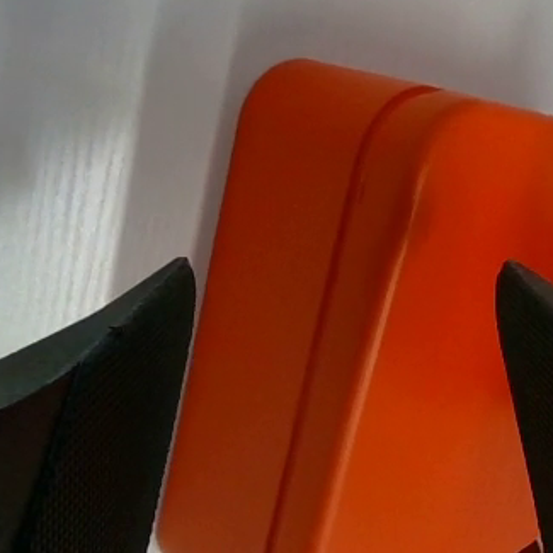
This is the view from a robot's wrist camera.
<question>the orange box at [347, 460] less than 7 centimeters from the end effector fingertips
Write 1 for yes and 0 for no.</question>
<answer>1</answer>
